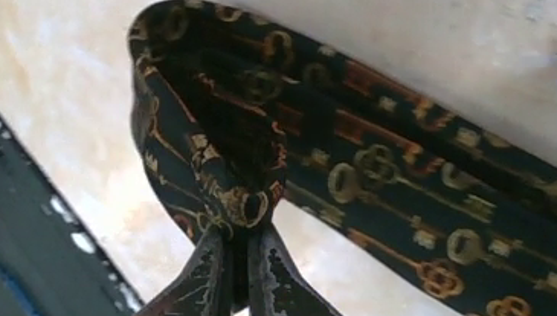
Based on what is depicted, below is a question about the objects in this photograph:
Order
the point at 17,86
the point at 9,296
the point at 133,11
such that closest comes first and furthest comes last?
the point at 133,11 < the point at 17,86 < the point at 9,296

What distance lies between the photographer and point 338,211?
0.179m

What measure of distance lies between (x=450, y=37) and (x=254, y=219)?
0.214 feet

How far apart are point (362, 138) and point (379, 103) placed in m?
0.010

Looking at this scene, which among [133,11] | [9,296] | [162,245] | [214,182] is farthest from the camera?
[9,296]

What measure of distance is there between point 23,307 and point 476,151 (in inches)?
8.85

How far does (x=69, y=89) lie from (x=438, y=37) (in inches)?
5.70

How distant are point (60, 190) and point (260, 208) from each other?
0.149 meters

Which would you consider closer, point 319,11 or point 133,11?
point 319,11

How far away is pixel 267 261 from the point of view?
0.382 feet

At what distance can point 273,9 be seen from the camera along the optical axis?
18.5 cm

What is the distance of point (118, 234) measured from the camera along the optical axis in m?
0.253

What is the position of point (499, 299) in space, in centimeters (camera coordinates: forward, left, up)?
(16.1, -5.3, -3.4)

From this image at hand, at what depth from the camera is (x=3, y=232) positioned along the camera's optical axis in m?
0.297

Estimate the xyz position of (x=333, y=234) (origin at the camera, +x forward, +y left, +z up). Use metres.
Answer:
(0.196, -0.016, -0.022)

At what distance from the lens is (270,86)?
0.181 m

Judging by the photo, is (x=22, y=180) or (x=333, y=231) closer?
(x=333, y=231)

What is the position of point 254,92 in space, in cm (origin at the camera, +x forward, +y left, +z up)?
(18.3, 0.7, 1.8)

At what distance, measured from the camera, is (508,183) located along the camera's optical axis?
0.157 metres

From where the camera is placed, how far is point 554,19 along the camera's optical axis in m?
0.145

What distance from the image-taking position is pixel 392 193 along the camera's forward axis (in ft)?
0.556

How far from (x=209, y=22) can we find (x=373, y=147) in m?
0.058

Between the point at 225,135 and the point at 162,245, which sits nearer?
the point at 225,135
